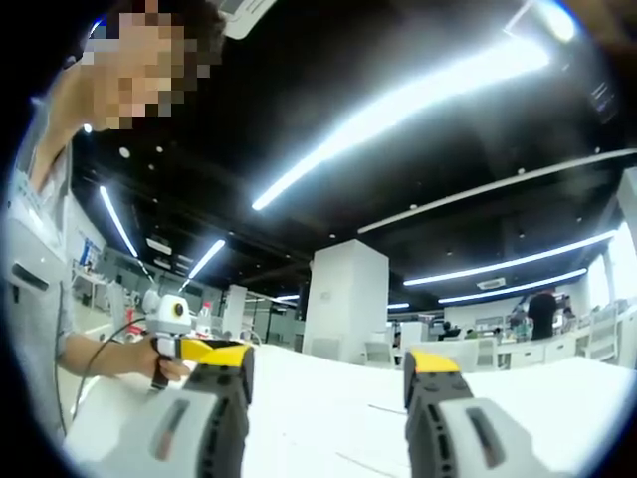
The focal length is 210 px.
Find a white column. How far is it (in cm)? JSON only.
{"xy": [343, 299], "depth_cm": 306.1}
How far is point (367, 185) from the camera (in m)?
2.617
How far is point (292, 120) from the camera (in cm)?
187.0
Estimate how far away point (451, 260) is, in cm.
406.7
